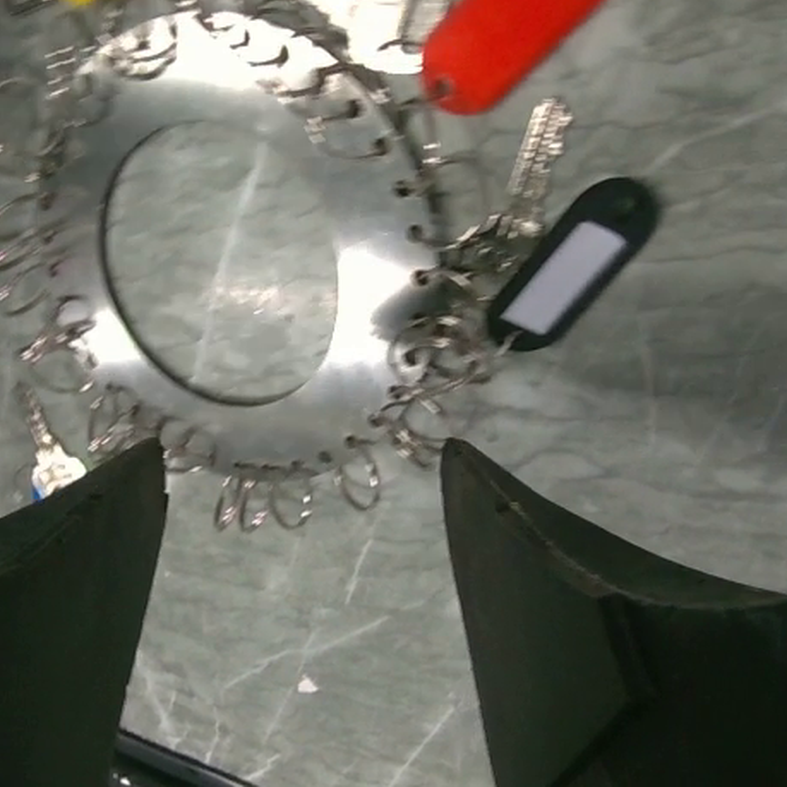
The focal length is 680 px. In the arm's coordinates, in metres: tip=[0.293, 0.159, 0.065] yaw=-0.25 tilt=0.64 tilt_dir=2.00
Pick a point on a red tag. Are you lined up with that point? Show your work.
Red tag: pixel (523, 7)
Going straight down, the gripper lands at: (387, 372)
Offset right in the image ≈ 0.029 m
Offset up in the image ≈ 0.091 m
Image right, in the arm's axes = (cos(yaw), sin(yaw)) = (cos(-0.25), sin(-0.25)) = (0.969, -0.247)
Image up, in the arm's axes = (-sin(yaw), cos(yaw)) = (0.247, 0.969)
Move = offset right · image right + offset up · image up = 0.029 · (0.969, -0.247) + 0.091 · (0.247, 0.969) = (0.051, 0.081) m
New position = tip + move = (0.293, 0.159) + (0.051, 0.081) = (0.344, 0.240) m
Length of the move = √(0.051² + 0.081²) = 0.096 m
Lined up (within 0.02 m)? 0.096 ≥ 0.02, so no
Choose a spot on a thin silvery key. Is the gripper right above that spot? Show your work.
Thin silvery key: pixel (55, 470)
Going straight down, the gripper lands at: (387, 372)
Offset right in the image ≈ -0.138 m
Offset up in the image ≈ -0.065 m
Image right, in the arm's axes = (cos(yaw), sin(yaw)) = (cos(-0.25), sin(-0.25)) = (0.969, -0.247)
Image up, in the arm's axes = (-sin(yaw), cos(yaw)) = (0.247, 0.969)
Move = offset right · image right + offset up · image up = -0.138 · (0.969, -0.247) + (-0.065) · (0.247, 0.969) = (-0.150, -0.029) m
New position = tip + move = (0.293, 0.159) + (-0.150, -0.029) = (0.143, 0.130) m
Length of the move = √((-0.150)² + (-0.029)²) = 0.153 m
Lined up (within 0.02 m)? 0.153 ≥ 0.02, so no
